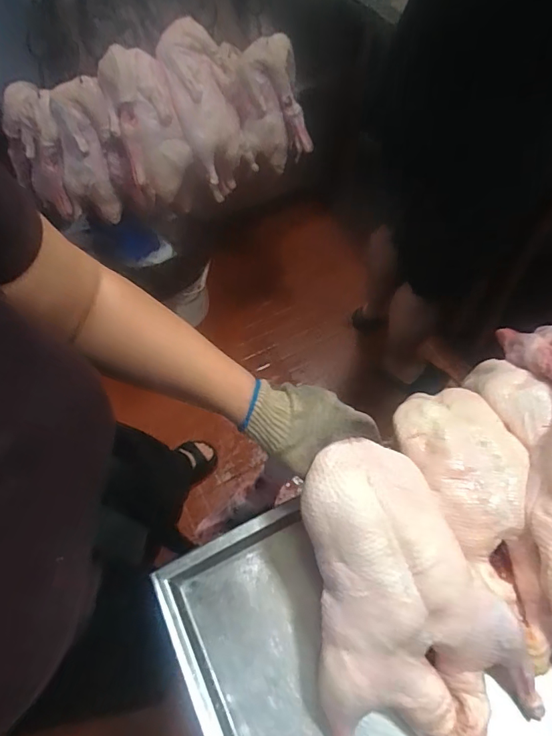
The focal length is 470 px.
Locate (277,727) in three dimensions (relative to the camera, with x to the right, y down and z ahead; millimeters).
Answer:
(2, 368, 481)

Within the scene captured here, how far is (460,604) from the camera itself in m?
0.442

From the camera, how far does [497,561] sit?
1.756ft

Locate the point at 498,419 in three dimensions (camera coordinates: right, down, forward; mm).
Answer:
(273, 63, 576)

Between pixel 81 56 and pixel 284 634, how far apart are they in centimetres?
131.7

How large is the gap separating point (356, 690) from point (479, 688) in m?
0.130

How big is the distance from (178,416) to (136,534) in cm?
105.7

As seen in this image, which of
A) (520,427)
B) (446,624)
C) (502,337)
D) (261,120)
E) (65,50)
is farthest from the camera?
(261,120)

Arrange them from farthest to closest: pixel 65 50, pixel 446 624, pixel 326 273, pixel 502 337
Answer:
pixel 326 273
pixel 65 50
pixel 502 337
pixel 446 624

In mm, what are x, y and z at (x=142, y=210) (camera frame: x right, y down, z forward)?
(-378, -444, 1328)

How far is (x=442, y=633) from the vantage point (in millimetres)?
433

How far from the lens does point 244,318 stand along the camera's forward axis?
1849mm

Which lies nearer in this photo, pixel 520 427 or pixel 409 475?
pixel 409 475

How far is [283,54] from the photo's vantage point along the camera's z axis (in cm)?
137.2

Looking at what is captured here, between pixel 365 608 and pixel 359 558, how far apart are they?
4.7 centimetres

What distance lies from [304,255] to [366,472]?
4.850ft

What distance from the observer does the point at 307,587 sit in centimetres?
55.9

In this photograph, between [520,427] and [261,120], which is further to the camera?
[261,120]

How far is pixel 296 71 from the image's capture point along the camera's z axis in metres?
1.457

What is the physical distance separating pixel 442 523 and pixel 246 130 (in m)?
1.230

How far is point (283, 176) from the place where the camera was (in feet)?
5.236

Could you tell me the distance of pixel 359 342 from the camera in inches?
66.87

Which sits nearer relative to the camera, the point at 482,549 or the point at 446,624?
the point at 446,624
